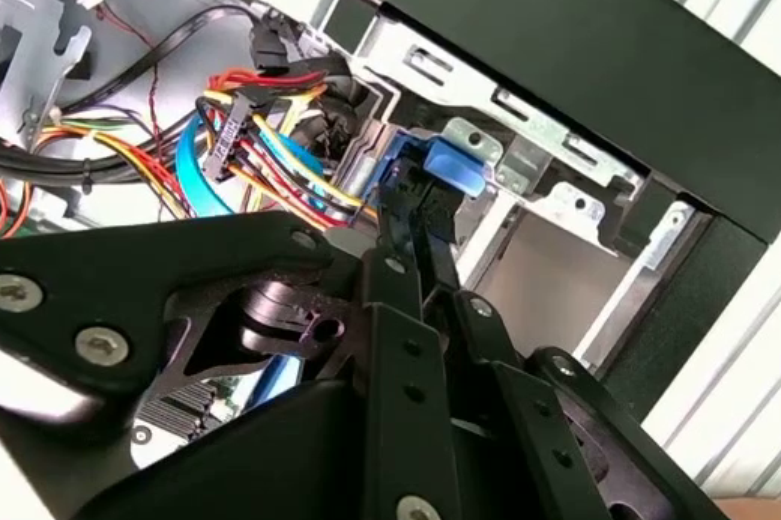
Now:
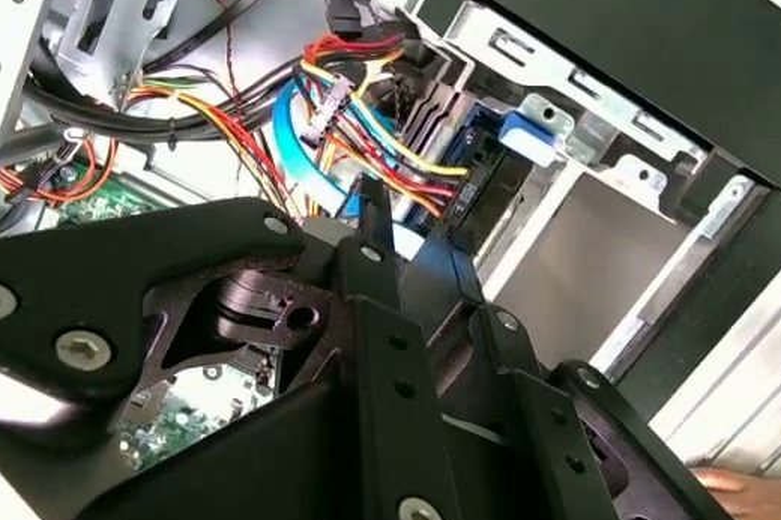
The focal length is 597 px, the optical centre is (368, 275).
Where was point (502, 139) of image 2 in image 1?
[428, 167]
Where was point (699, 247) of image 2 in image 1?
[643, 280]
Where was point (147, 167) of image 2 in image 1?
[69, 214]
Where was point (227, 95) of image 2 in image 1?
[149, 135]
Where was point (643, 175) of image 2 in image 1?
[579, 204]
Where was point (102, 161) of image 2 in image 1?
[16, 207]
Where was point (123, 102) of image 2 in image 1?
[34, 143]
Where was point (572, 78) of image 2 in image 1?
[496, 98]
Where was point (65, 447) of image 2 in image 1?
on the gripper
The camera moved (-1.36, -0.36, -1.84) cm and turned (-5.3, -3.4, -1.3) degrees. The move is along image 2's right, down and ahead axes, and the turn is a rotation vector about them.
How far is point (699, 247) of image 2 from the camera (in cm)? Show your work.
Match in image 1: (643, 280)
Lens distortion: small
Without the rotation = (643, 280) rotated by (5.3, 3.4, 1.3) degrees = (689, 231)
Disparity in y = 231 - 247 = -16 px
Pixels from centre = 231 - 275 = -44 px
Depth = (focal length · move down - pixels from centre · move ahead) / disparity = (597 · (-0.36) - (-44) · (-1.84)) / (-16) = (-214.92 - 80.96) / (-16) = -295.88 / (-16) = 18.5 cm
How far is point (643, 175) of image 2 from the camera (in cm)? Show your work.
Match in image 1: (579, 204)
Lens distortion: small
Without the rotation = (579, 204) rotated by (5.3, 3.4, 1.3) degrees = (626, 150)
Disparity in y = 150 - 175 = -25 px
Pixels from centre = 150 - 275 = -125 px
Depth = (focal length · move down - pixels from centre · move ahead) / disparity = (597 · (-0.36) - (-125) · (-1.84)) / (-25) = (-214.92 - 230) / (-25) = -444.92 / (-25) = 17.8 cm
